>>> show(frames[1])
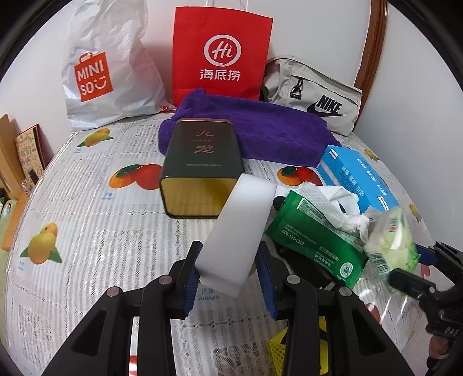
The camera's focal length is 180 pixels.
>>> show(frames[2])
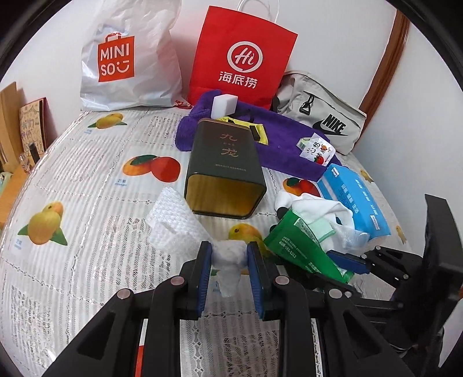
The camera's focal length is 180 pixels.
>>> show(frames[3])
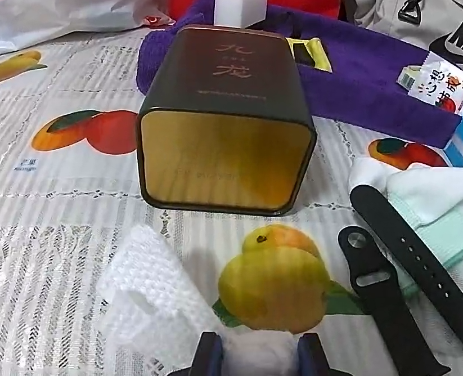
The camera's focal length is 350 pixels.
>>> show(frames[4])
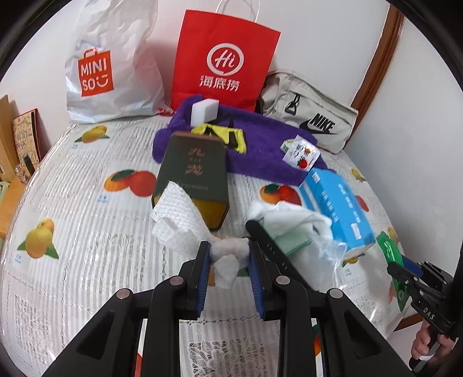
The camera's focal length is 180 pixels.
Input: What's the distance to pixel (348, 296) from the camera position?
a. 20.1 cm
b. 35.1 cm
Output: a
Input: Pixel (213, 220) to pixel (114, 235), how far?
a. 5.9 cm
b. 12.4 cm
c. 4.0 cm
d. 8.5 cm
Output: b
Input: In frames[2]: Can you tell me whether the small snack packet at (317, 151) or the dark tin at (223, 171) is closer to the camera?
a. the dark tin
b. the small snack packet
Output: a
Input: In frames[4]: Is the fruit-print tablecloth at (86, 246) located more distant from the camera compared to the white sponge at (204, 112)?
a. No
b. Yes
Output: a
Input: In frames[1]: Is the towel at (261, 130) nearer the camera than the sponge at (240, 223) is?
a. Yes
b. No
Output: b
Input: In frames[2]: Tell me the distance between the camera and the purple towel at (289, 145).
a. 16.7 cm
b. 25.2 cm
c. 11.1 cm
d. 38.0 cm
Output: d
